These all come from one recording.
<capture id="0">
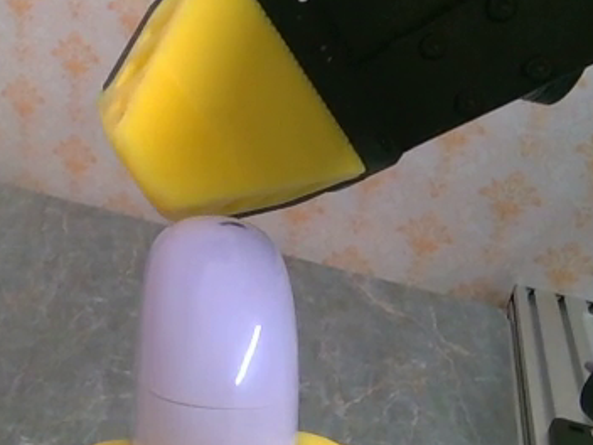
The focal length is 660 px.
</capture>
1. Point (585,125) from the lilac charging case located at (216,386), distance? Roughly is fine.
distance from point (585,125) to the lilac charging case located at (216,386) is roughly 66 centimetres
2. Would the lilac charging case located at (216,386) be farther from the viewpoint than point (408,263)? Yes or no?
no
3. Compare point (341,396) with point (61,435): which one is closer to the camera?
In this photo, of point (341,396) and point (61,435), the one closer to the camera is point (61,435).
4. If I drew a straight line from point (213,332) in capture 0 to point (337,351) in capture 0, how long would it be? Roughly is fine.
The direct distance between point (213,332) in capture 0 and point (337,351) in capture 0 works out to 52 centimetres.
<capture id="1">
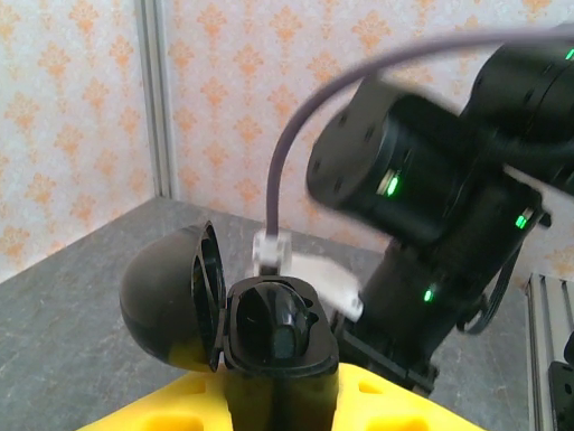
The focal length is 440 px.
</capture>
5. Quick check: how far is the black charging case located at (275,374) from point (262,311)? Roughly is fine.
Going straight from the black charging case located at (275,374) to point (262,311) covers 1 centimetre.
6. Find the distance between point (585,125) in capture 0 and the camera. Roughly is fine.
The camera's distance to point (585,125) in capture 0 comes out to 66 centimetres.
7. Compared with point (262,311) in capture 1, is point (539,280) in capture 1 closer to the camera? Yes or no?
no
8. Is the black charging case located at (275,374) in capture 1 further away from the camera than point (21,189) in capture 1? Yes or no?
no
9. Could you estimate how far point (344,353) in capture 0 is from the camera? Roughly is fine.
Relative to the camera, point (344,353) in capture 0 sits at a depth of 59 centimetres.
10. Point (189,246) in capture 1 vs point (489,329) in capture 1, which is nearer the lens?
Of point (189,246) in capture 1 and point (489,329) in capture 1, the shallower in depth is point (189,246) in capture 1.
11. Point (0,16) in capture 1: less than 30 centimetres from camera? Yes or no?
no
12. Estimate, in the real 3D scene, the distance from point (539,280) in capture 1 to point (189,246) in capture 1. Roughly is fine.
From point (539,280) in capture 1 to point (189,246) in capture 1 it is 76 centimetres.
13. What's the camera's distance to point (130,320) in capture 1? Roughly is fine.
Point (130,320) in capture 1 is at a depth of 7 centimetres.
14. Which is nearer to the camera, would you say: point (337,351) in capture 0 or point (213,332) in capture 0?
Between point (337,351) in capture 0 and point (213,332) in capture 0, the lens is nearest to point (213,332) in capture 0.
